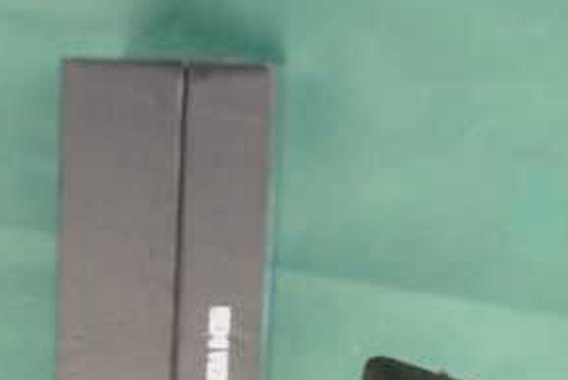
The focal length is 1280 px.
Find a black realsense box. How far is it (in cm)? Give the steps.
Pixel: (164, 197)
Edges: (57, 336), (261, 340)
Span in the image = √((261 - 57)² + (340 - 336)²) = 204 px
True span ≈ 5.1 cm
Distance from the camera = focal length × true span / span in the image = 1280 × 5.1 / 204 = 32.0 cm
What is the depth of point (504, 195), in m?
0.386
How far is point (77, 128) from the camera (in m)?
0.311
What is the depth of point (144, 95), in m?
0.306
